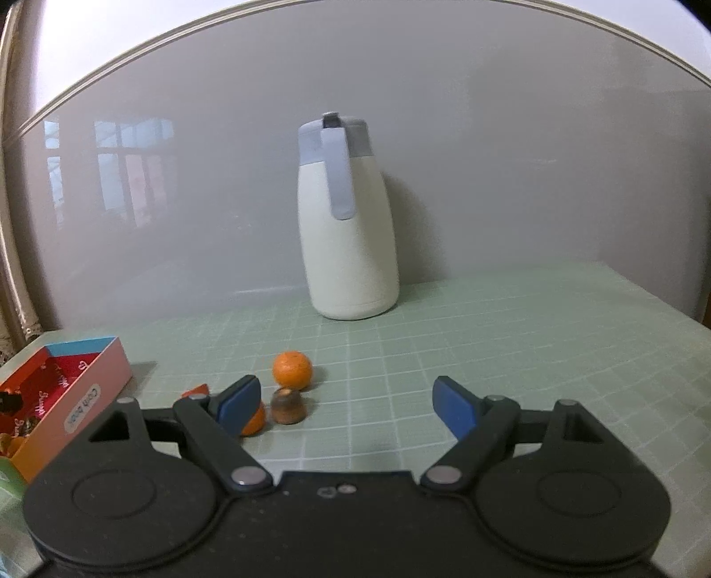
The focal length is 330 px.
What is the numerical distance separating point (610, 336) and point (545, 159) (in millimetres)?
333

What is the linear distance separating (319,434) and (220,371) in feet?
0.547

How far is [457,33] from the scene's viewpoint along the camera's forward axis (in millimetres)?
388

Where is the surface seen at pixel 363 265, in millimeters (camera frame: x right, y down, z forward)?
(19, -47, 407)

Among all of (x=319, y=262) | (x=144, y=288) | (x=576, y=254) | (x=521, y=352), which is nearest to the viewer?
(x=521, y=352)

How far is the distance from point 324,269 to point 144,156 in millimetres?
408

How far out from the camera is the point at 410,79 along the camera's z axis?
16.74 inches

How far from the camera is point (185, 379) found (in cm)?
34.4

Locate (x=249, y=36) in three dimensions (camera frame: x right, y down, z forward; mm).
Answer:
(-165, -446, 399)

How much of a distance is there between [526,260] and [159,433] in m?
0.586

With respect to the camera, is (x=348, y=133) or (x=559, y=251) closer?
(x=348, y=133)

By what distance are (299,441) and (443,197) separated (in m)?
0.417

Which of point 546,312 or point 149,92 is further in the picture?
point 149,92

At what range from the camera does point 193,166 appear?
0.480 metres

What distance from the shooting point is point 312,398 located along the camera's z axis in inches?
11.56

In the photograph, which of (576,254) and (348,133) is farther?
(576,254)

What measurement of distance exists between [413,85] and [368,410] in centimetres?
46.8

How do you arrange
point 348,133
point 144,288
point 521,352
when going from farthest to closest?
point 144,288 → point 348,133 → point 521,352

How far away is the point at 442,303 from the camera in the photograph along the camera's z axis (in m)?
0.449

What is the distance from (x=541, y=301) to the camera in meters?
0.404

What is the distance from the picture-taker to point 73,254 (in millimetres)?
537

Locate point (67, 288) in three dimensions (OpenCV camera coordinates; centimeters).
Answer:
(-65.9, -3.4, 56.6)

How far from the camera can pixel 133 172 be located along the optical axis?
0.480 metres
